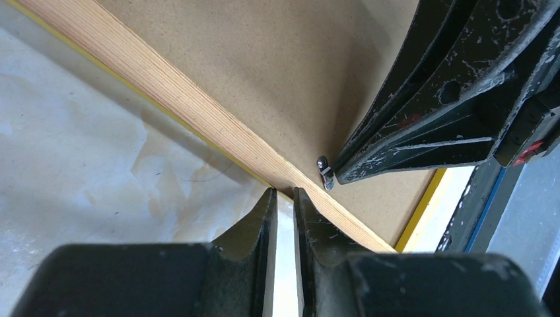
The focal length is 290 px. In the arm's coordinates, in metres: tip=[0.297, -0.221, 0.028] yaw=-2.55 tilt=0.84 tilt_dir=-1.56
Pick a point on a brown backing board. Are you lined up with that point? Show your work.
Brown backing board: pixel (290, 59)
Going straight down, the gripper lands at: (284, 195)
Offset right in the picture: about 0.007 m
Offset up in the picture: about 0.069 m
Picture right, in the arm's axes = (cos(yaw), sin(yaw)) = (cos(-2.55), sin(-2.55)) = (-0.830, -0.558)
Picture up, in the arm's axes = (-sin(yaw), cos(yaw)) = (0.558, -0.830)
Move = offset right * picture right + offset up * picture up = 0.007 * (-0.830, -0.558) + 0.069 * (0.558, -0.830) = (0.033, -0.061) m
New position = tip + move = (0.297, -0.221) + (0.033, -0.061) = (0.330, -0.282) m
Distance to move = sqrt(0.033^2 + (-0.061)^2) = 0.069 m
Lined up (within 0.02 m)? 0.069 >= 0.02, so no
